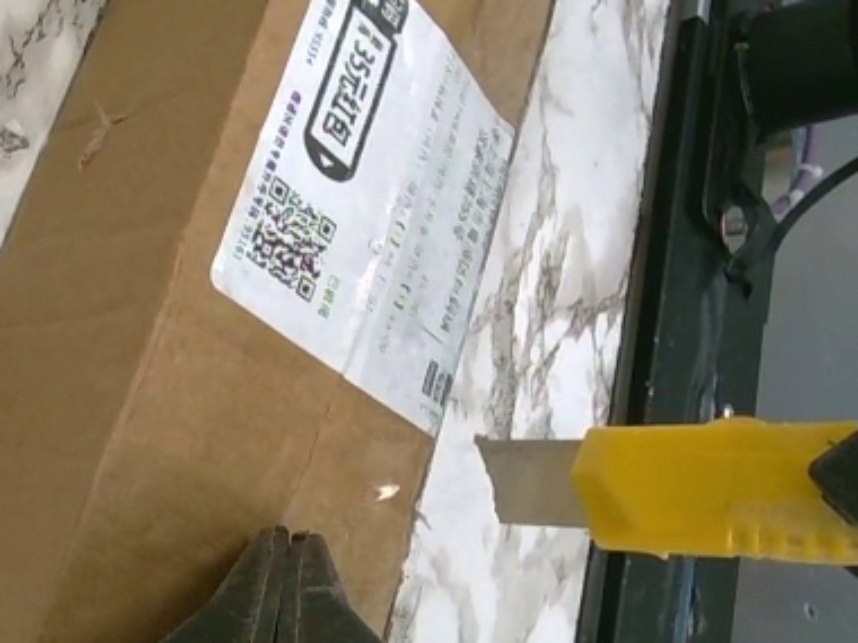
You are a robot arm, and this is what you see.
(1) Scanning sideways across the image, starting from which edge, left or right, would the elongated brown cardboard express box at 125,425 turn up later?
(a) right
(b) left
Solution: a
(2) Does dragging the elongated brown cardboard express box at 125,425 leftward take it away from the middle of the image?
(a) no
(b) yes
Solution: b
